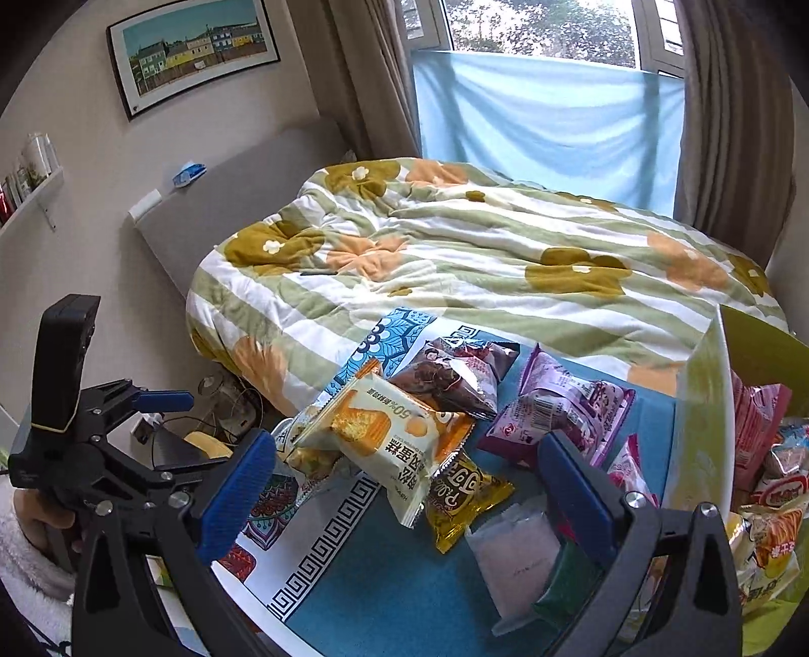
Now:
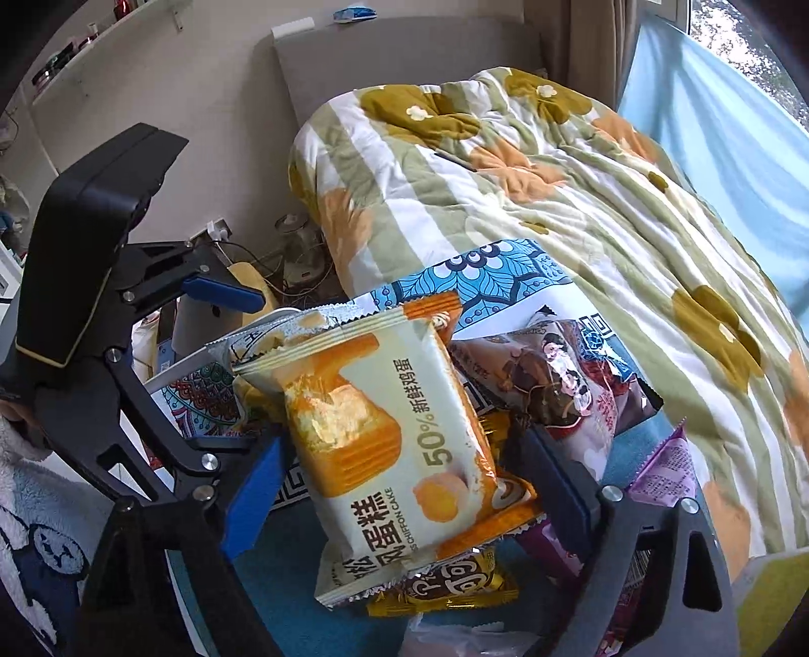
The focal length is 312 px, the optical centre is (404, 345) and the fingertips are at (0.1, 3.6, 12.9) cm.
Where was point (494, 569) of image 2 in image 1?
[478, 468]
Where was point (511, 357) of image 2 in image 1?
[415, 370]
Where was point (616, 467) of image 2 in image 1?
[512, 390]
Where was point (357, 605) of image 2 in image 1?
[430, 544]
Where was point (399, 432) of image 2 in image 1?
[385, 414]
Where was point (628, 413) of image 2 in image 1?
[501, 362]
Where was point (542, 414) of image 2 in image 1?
[443, 383]
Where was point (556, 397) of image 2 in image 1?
[445, 372]
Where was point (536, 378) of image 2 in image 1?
[431, 371]
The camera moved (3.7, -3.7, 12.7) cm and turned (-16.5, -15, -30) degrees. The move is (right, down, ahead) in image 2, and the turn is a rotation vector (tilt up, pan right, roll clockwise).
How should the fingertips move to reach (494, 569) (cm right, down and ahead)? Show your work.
In image 1: (478, 468)
Lens distortion: too large to triangulate
Depth ~ 11.4 cm
Right of the camera ~ 4.2 cm
Down from the camera ~ 10.6 cm
From the fingertips = (right, down, depth) - fingertips = (4.2, 10.6, 11.4) - (0.1, 3.6, 12.9) = (4.1, 7.0, -1.5) cm
Would closing now pinch that exact spot? no
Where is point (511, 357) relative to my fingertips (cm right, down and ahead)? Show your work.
In image 1: (415, 370)
Lens distortion: small
Corrected for the turn = (415, 370) rotated by (16.5, 15, 30) degrees = (506, 306)
Shift in y = 306 - 357 = -51 px
Pixels from centre = 306 - 345 = -39 px
Depth = (focal length * move down - pixels from centre * move ahead) / shift = (312 * (-3.7) - (-39) * 12.7) / (-51) = (-1154.4 - (-495.3)) / (-51) = -659.1 / (-51) = 12.9 cm
Right of the camera ~ 4.6 cm
Down from the camera ~ 0.5 cm
From the fingertips = (right, down, depth) - fingertips = (4.6, 0.5, 12.9) - (0.1, 3.6, 12.9) = (4.5, -3.1, 0.0) cm
Would closing now pinch that exact spot? no
